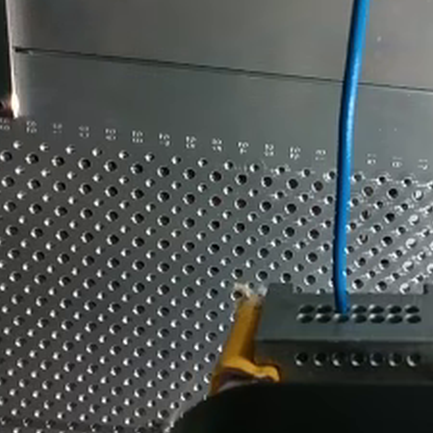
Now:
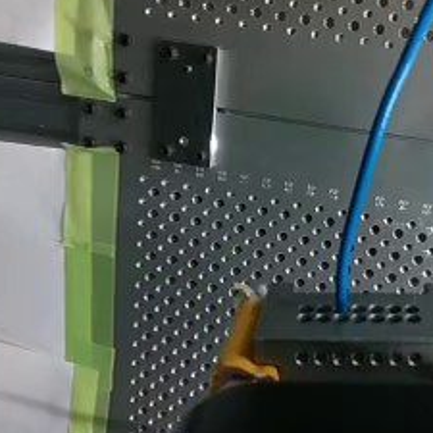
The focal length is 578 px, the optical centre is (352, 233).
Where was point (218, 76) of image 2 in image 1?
[9, 9]
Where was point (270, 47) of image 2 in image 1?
out of view
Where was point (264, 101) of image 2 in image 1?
[69, 36]
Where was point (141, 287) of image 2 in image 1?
out of view
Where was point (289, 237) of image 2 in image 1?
[120, 192]
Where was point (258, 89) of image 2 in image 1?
[60, 22]
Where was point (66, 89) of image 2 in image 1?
out of view
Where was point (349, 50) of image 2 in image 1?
out of view
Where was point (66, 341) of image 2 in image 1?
out of view
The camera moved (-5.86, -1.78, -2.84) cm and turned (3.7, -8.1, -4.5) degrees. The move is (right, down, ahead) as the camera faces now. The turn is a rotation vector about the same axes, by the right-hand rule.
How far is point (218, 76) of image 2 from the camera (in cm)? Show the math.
Match in image 1: (9, 9)
Lens distortion: small
With the camera's turn undone = (9, 9) rotated by (-3.7, 8.1, 4.5) degrees = (133, 43)
Parallax in x = 133 − 218 = -85 px
Pixels from centre = 133 − 352 = -219 px
Depth = (focal length × move right − pixels from centre × move ahead) ÷ parallax = (578 × (-5.86) − (-219) × (-2.84)) ÷ (-85) = (-3387.08 − 621.96) ÷ (-85) = -4009.04 ÷ (-85) = 47.2 cm
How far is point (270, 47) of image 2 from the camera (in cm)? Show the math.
Match in image 1: out of view, so can't triangulate
Estimated depth ≈ 46.9 cm
